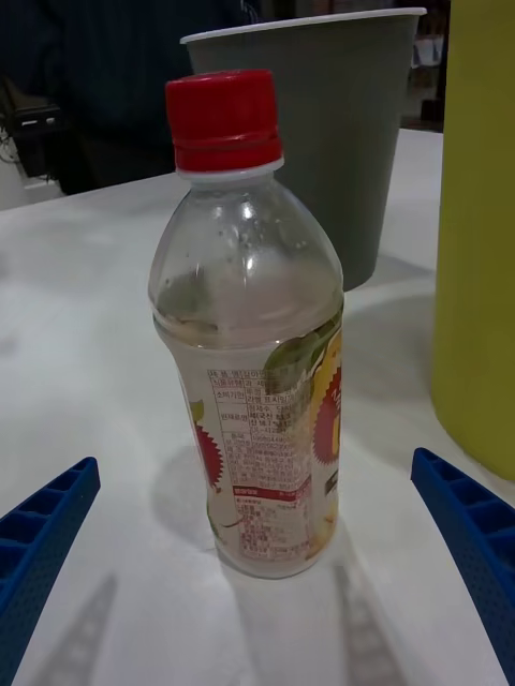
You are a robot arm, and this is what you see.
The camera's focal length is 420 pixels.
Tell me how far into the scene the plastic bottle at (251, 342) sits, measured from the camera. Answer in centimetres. 12.8 centimetres
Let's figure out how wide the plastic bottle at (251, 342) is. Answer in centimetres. 6.0 centimetres
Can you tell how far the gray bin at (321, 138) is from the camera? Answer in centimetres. 34.3 centimetres
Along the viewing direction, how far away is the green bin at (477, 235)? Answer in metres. 0.197 metres
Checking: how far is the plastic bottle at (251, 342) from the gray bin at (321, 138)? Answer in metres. 0.279 metres
